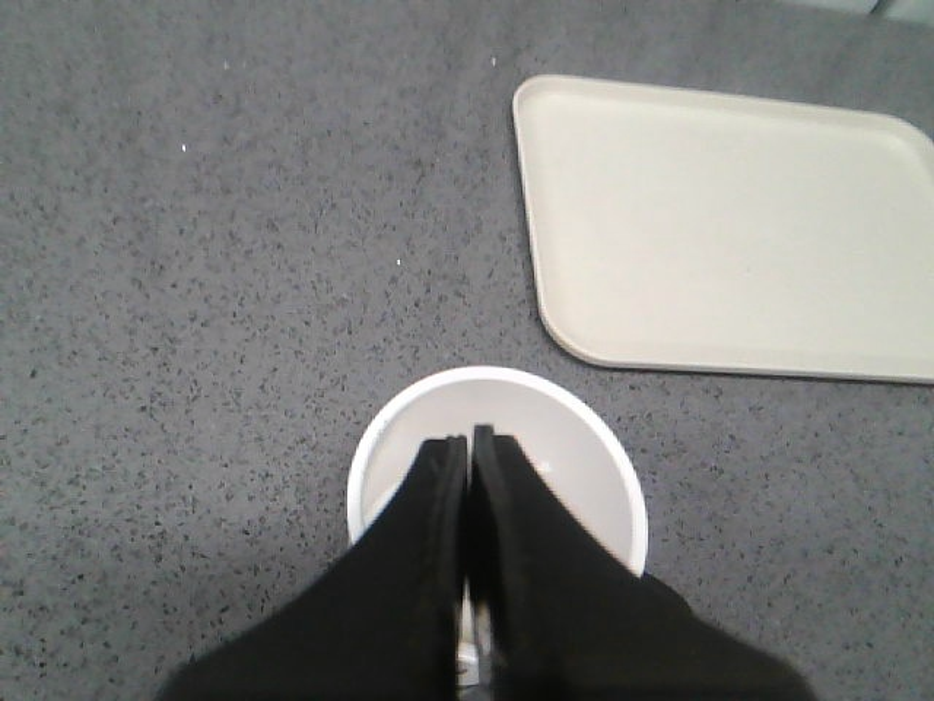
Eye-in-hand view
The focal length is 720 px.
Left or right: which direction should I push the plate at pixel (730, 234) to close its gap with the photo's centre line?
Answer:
left
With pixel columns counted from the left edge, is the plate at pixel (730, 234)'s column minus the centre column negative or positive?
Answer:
positive
